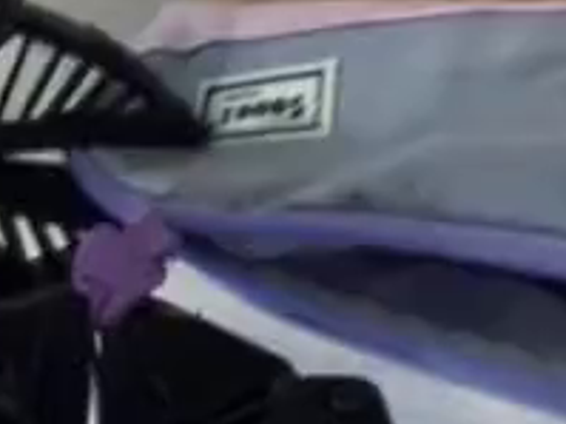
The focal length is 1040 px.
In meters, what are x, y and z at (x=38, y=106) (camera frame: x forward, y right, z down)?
(0.252, -0.060, -0.026)

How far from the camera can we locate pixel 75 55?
23.8cm

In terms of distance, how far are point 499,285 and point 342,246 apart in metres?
0.038

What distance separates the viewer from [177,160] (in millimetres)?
252

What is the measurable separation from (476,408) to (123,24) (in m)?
0.163

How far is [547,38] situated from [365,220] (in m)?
0.061

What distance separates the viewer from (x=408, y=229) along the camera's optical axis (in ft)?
0.684

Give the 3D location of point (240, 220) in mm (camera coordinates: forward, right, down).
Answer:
(222, -9, 2)

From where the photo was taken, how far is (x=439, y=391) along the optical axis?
1.105 feet

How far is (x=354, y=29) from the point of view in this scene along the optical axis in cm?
25.8

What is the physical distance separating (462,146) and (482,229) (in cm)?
2.6

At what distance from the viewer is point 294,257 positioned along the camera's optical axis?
231 mm

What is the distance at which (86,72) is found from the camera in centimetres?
24.5

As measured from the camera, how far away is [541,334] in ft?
0.746

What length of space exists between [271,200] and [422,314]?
0.040m

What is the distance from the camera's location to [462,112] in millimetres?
232

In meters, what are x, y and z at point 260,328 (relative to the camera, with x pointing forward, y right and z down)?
(0.354, -0.008, 0.039)
